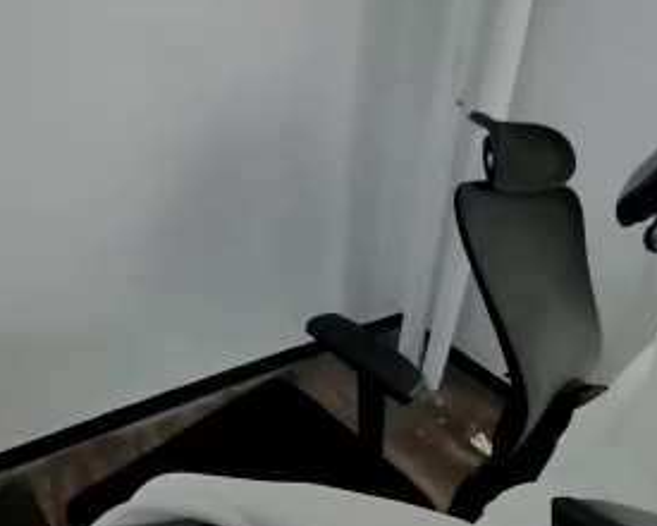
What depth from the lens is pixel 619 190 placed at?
0.856 metres

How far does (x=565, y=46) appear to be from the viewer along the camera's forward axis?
943mm

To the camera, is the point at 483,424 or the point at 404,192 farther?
the point at 404,192

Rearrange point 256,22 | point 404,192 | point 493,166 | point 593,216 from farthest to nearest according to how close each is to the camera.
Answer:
point 404,192 → point 256,22 → point 593,216 → point 493,166

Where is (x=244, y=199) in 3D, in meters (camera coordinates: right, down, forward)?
(-0.282, -0.214, 1.251)

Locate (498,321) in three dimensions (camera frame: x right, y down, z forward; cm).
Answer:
(31.0, 10.3, 60.7)

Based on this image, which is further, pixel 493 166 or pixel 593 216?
pixel 593 216

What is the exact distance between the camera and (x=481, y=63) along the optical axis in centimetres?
100.2

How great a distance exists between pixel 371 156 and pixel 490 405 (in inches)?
45.61

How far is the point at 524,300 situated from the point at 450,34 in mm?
927

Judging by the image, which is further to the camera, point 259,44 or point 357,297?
point 357,297

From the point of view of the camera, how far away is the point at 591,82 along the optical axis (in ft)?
2.916

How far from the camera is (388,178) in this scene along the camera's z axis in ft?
5.001

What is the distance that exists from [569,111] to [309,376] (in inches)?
56.14

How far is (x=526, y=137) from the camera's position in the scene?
0.709m

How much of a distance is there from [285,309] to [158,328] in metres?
0.484

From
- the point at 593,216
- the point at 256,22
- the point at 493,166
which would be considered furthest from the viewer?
the point at 256,22

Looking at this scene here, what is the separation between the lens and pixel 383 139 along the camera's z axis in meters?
1.453

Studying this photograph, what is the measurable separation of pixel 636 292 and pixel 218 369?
1.505m

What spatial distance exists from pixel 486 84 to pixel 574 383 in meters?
0.898

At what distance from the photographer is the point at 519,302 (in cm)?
63.6

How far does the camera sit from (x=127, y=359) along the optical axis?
1.183m

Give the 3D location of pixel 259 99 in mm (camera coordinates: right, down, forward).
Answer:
(-231, -524, 1164)
